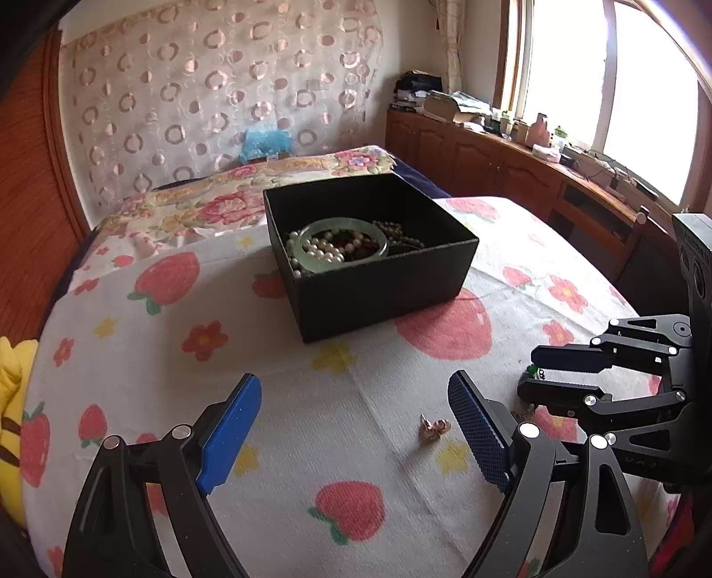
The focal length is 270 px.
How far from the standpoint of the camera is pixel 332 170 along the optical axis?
1158 millimetres

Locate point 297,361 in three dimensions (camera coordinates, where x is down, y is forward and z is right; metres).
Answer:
(0.037, 0.166, -0.036)

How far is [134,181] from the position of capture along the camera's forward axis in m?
1.318

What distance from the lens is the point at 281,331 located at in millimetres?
181

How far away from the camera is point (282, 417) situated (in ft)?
0.457

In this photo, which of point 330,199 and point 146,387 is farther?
point 330,199

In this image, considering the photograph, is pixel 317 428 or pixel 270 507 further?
pixel 317 428

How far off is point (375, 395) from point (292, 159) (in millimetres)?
1316

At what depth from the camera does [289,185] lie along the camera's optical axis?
21.5 cm

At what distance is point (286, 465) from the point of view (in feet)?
0.395

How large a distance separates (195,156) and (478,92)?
6.785ft

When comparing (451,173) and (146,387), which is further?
(451,173)

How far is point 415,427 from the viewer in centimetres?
13.9

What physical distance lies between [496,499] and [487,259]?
0.218 metres

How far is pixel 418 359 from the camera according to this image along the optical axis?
0.171 meters

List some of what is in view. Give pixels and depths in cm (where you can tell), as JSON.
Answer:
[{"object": "jade bangle", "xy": [340, 244]}, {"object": "black box", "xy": [378, 289], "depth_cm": 16.2}, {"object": "small gold earring", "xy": [434, 428], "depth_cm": 12.9}]

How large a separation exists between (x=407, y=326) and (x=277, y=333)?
0.295ft

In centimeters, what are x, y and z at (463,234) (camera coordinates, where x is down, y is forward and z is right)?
(-4.9, 18.3, 7.7)
